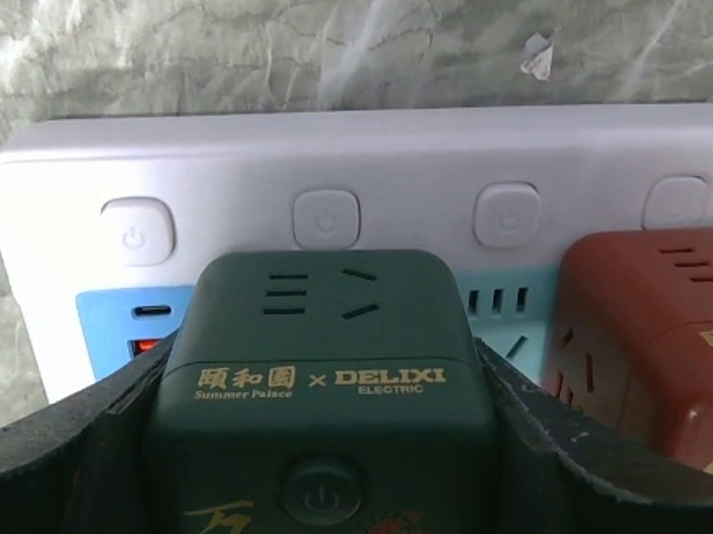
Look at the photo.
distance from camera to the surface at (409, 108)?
Its depth is about 17 cm.
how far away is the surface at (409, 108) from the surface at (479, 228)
The distance is about 4 cm.
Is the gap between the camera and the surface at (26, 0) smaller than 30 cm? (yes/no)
yes
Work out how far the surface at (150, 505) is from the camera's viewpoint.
The depth is 11 cm.
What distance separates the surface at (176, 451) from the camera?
Its depth is about 9 cm.
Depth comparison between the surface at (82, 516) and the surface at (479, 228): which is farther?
The surface at (479, 228) is deeper.
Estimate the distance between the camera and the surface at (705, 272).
Roughly 13 cm.
